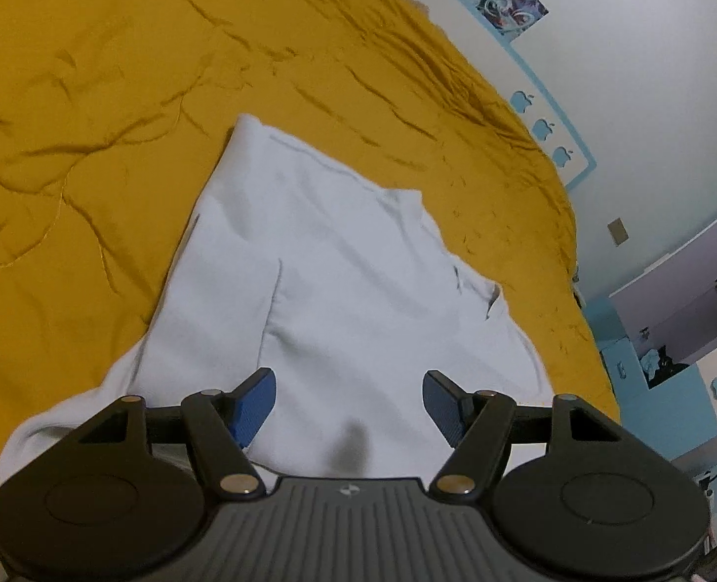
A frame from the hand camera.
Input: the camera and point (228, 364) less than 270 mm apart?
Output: Yes
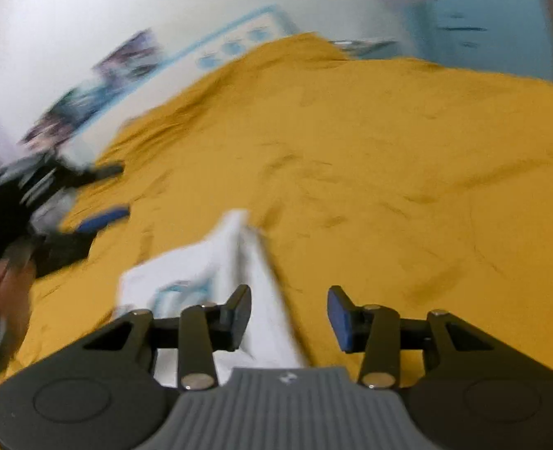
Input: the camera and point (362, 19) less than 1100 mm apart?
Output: No
